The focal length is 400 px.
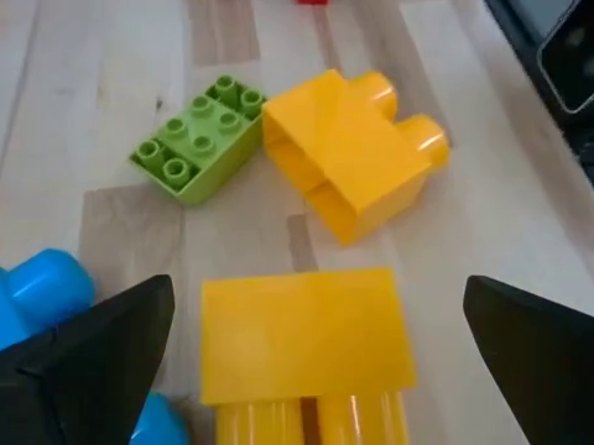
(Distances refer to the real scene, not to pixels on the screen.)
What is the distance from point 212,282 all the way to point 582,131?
0.605 ft

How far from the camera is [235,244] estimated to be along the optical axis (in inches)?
6.69

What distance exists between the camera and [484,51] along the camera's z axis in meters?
0.227

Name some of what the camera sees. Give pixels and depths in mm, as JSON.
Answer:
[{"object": "yellow brick", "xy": [303, 334], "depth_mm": 125}]

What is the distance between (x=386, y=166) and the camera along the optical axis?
0.501 ft

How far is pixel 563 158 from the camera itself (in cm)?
19.2

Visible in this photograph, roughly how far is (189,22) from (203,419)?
215mm

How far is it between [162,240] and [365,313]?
9.3 centimetres

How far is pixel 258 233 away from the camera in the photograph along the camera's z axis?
172 mm

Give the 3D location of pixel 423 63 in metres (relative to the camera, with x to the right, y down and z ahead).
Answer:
(0.070, -0.087, 0.222)

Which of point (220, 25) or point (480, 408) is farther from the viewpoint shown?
point (220, 25)

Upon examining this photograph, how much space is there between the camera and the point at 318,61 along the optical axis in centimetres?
22.2

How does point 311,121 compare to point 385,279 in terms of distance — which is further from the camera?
point 311,121

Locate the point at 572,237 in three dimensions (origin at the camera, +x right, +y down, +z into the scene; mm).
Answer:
(118, 7, 173)

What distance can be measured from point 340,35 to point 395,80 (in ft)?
0.150

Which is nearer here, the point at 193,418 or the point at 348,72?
the point at 193,418

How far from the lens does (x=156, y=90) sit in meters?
0.211

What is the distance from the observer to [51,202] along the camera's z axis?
0.179 metres
